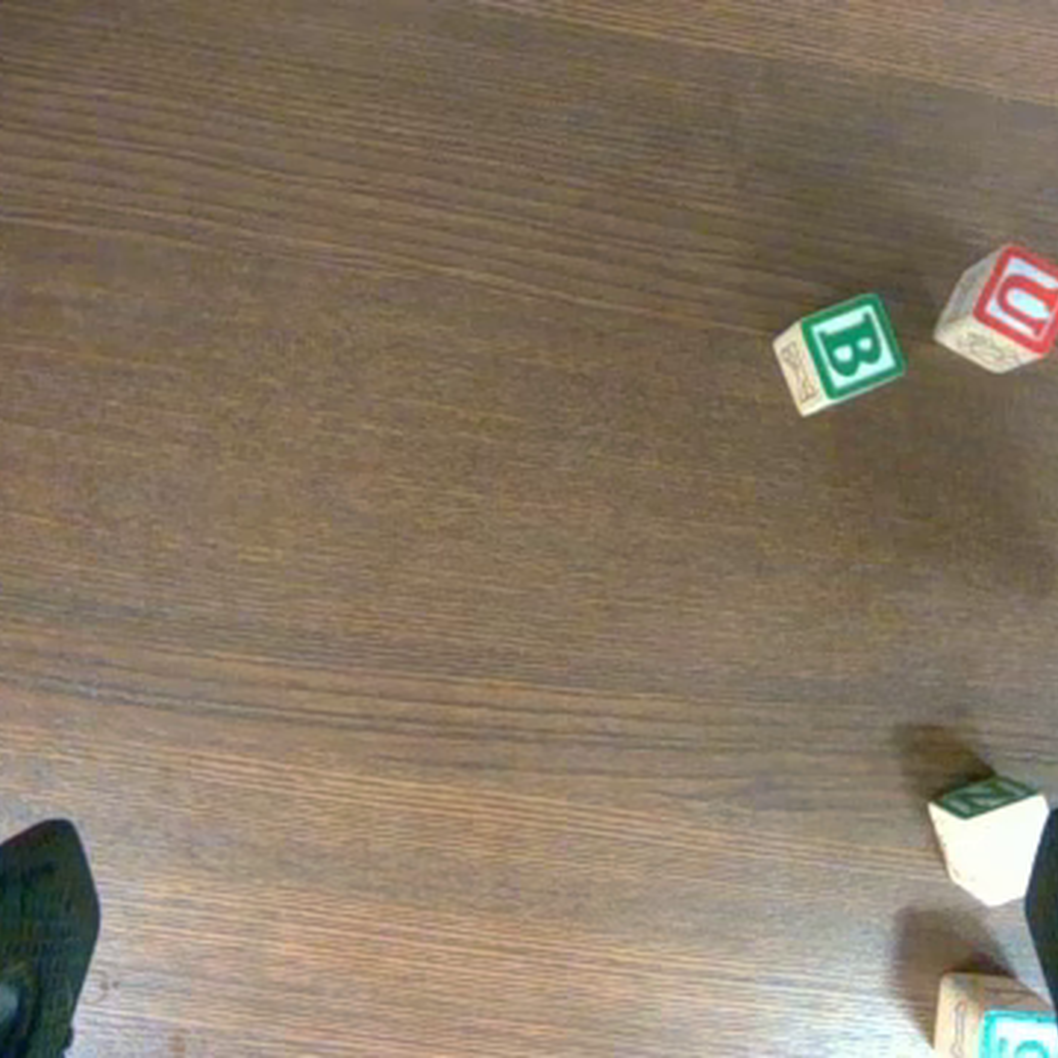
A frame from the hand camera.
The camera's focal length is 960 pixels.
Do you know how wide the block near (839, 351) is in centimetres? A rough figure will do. 4 cm
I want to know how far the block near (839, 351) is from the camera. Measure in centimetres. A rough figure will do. 32 cm
